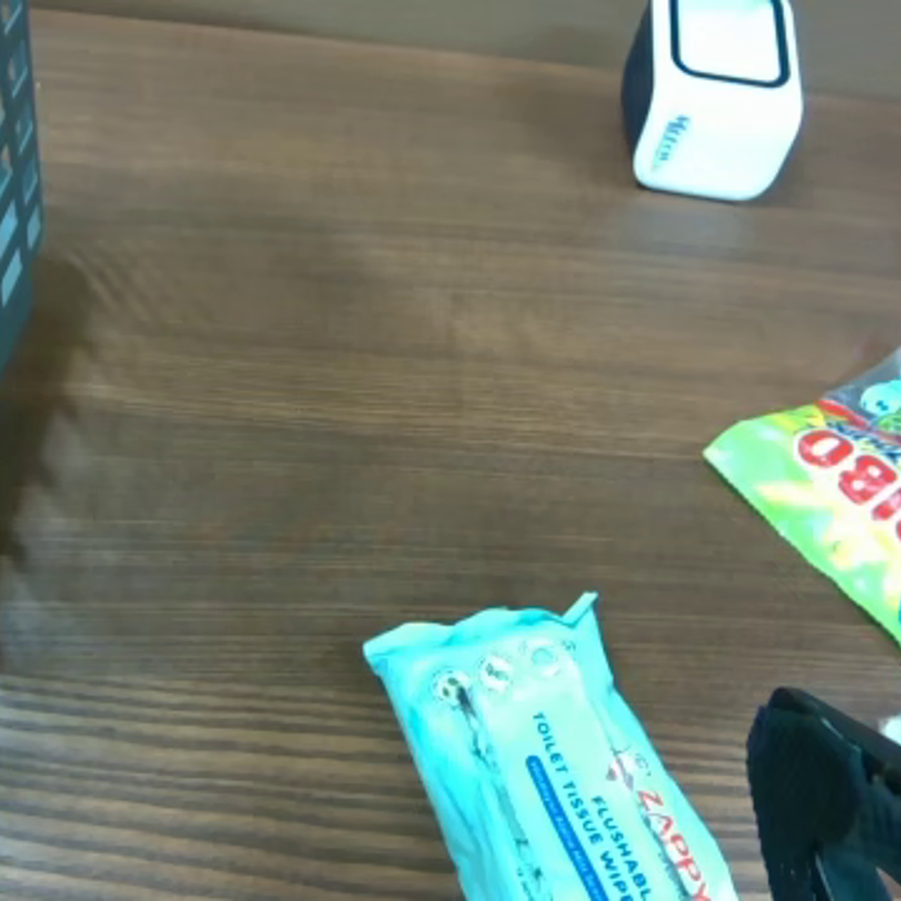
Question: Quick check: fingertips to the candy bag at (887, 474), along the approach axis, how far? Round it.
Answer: ~9 in

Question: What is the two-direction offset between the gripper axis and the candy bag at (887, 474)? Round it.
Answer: right: 9 in, then down: 3 in

